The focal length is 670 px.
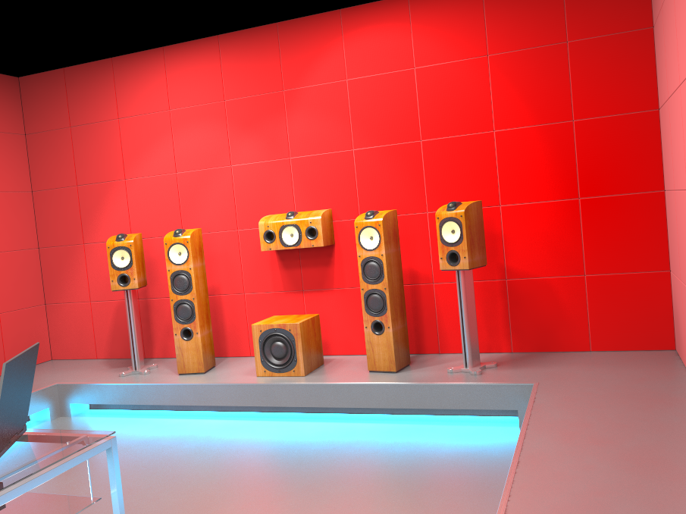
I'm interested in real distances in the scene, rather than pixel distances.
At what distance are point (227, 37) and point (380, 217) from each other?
6.51ft

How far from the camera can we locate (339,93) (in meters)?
4.83

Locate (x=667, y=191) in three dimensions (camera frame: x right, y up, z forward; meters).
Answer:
(1.94, 0.39, 4.05)

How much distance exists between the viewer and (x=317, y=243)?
4.75 m

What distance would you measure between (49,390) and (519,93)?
3.91 metres

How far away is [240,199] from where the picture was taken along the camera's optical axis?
5179 millimetres

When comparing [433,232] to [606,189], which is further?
[433,232]

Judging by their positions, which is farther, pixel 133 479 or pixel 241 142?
pixel 241 142

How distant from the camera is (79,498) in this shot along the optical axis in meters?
2.11

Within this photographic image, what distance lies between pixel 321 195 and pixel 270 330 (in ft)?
3.61

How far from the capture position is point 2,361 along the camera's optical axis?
547cm

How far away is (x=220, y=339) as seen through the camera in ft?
17.6

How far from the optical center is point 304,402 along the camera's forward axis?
427 centimetres

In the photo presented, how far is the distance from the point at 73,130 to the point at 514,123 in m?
3.64

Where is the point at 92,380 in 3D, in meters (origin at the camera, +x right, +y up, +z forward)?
(-1.85, -0.91, 4.96)

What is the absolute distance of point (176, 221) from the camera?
17.7ft

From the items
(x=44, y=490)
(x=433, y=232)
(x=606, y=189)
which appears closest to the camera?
(x=44, y=490)

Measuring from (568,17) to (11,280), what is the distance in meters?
4.74

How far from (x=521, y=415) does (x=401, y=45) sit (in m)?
2.57

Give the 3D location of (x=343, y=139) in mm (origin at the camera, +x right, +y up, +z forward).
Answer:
(0, 847, 4853)

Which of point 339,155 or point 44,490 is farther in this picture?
point 339,155

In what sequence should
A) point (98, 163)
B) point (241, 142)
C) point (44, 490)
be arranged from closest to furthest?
1. point (44, 490)
2. point (241, 142)
3. point (98, 163)

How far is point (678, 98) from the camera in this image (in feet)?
10.8
